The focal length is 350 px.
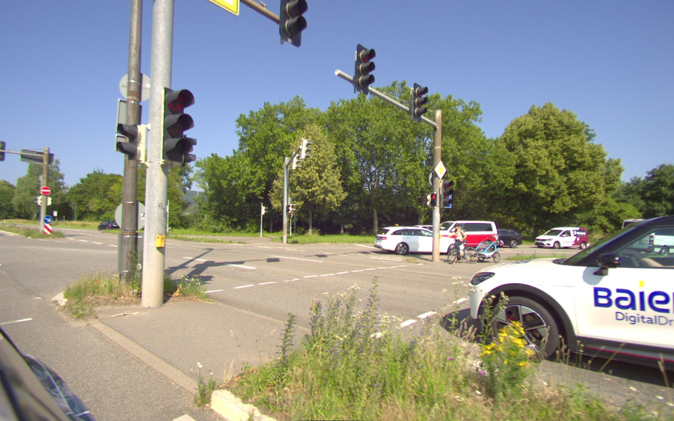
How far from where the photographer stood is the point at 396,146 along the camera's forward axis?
121 ft

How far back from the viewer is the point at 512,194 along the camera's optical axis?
38.0 metres

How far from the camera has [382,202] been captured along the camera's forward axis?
50981 mm

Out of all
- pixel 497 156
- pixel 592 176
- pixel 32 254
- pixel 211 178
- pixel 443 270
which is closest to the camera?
pixel 443 270

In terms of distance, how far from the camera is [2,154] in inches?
981

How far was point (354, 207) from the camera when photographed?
139ft

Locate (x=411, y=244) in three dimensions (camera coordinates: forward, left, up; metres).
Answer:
(18.40, -4.19, -1.80)

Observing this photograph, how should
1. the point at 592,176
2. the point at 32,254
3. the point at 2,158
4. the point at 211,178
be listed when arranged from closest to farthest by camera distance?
1. the point at 32,254
2. the point at 2,158
3. the point at 592,176
4. the point at 211,178

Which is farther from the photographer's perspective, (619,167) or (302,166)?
(619,167)

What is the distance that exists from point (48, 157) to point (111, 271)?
2311 centimetres

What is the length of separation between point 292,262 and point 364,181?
34.3 metres

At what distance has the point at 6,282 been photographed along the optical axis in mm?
7924

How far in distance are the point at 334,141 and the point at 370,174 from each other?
14661mm

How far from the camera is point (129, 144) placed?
5464 mm

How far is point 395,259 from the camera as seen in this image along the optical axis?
1674cm

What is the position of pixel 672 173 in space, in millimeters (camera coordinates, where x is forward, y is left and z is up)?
(54933, -53368, 5410)

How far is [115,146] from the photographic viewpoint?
21.6 ft

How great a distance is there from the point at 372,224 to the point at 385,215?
915 cm

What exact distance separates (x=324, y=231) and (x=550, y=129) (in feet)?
106

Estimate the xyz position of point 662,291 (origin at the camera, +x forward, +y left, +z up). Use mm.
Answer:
(3111, -2939, -708)

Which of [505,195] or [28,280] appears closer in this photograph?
[28,280]

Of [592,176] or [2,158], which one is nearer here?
[2,158]

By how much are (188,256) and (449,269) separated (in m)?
10.8
